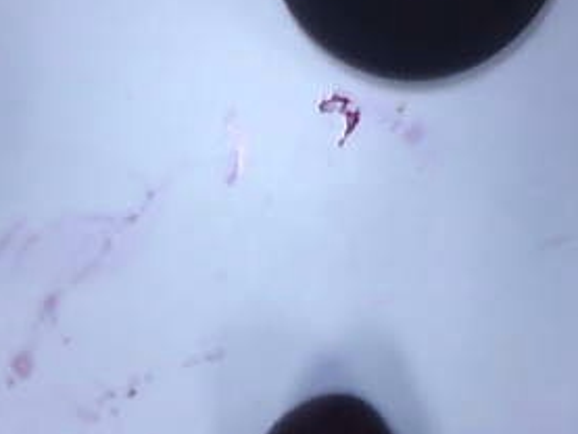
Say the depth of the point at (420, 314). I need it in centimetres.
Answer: 20 cm.
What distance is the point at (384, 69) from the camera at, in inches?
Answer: 8 in.
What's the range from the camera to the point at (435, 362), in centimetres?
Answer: 20 cm.
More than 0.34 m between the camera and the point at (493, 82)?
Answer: No.
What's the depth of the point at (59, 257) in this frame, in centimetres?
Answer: 21 cm.
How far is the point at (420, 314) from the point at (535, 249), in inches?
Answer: 1 in.
